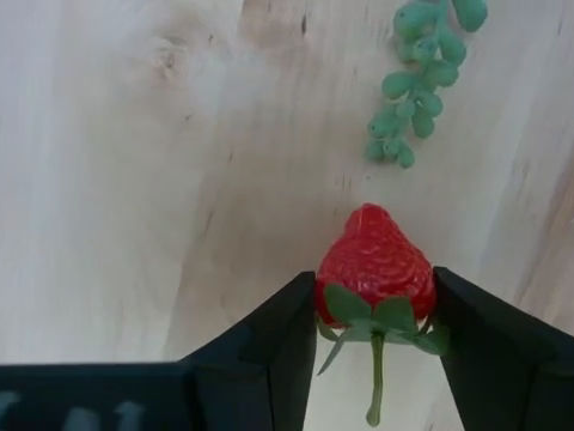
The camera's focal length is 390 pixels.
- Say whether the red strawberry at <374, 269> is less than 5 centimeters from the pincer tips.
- yes
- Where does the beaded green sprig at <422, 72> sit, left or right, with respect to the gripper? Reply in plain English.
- It's right for the beaded green sprig at <422, 72>.
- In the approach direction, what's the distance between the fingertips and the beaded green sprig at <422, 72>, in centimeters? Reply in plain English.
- Estimated 1.5 centimeters.
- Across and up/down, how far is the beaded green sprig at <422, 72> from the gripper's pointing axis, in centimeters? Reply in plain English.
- Go 1.3 centimeters right and 5.7 centimeters up.
